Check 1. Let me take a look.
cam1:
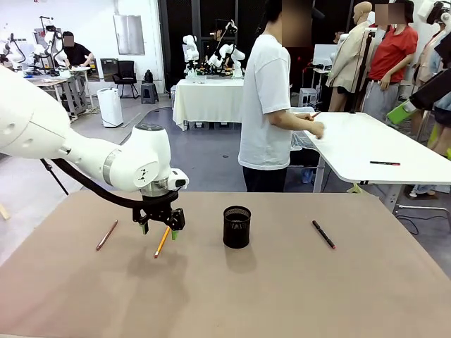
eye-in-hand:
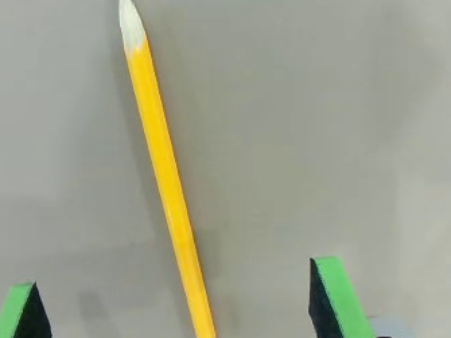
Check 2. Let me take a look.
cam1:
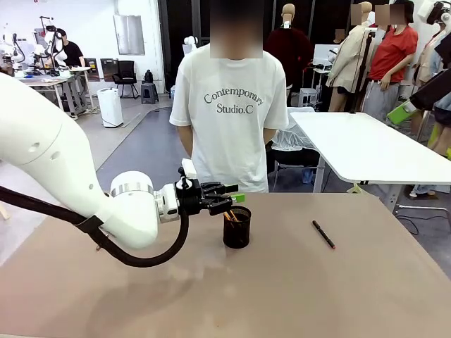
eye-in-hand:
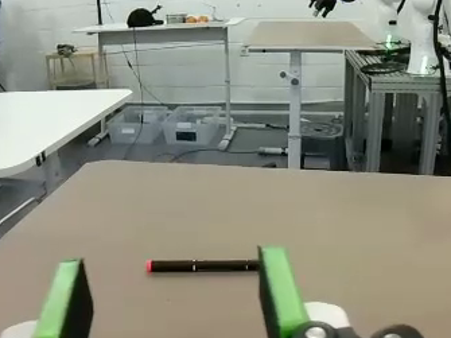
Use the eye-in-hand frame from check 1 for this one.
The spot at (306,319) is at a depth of 198 mm.
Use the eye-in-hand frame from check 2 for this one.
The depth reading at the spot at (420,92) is 2039 mm.
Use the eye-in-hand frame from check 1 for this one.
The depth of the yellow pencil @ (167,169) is 161 mm.
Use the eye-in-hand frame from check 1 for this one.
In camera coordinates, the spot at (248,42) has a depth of 152 mm.
